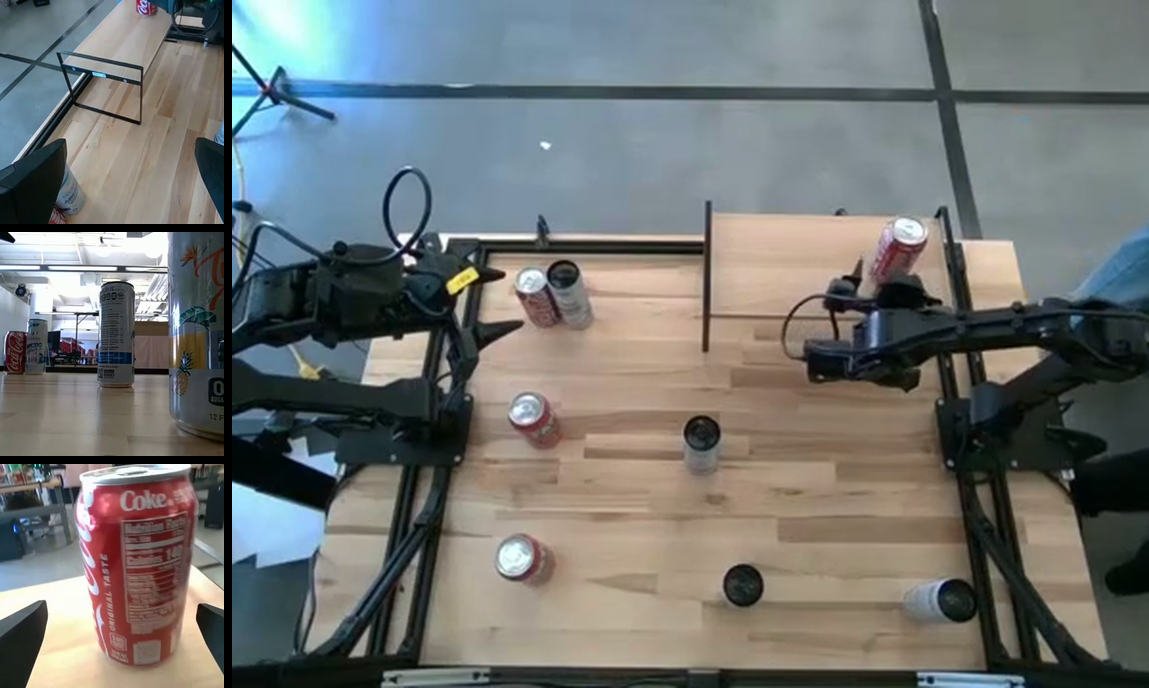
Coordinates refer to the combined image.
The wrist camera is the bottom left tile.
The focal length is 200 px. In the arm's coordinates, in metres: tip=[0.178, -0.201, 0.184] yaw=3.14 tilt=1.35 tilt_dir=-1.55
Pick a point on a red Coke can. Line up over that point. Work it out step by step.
Red Coke can: pixel (136, 563)
Spot straight below the gripper: (127, 609)
Offset right in the picture ≈ 0.006 m
Offset up in the picture ≈ 0.004 m
Picture right, in the arm's axes = (cos(yaw), sin(yaw)) = (cos(3.14), sin(3.14)) = (-1.000, 0.002)
Picture up, in the arm's axes = (-sin(yaw), cos(yaw)) = (-0.002, -1.000)
Move = offset right * picture right + offset up * picture up = 0.006 * (-1.000, 0.002) + 0.004 * (-0.002, -1.000) = (-0.006, -0.004) m
New position = tip + move = (0.178, -0.201) + (-0.006, -0.004) = (0.172, -0.205) m
Length of the move = sqrt((-0.006)^2 + (-0.004)^2) = 0.007 m
Already lined up (within 0.02 m)? 0.007 < 0.02, so yes
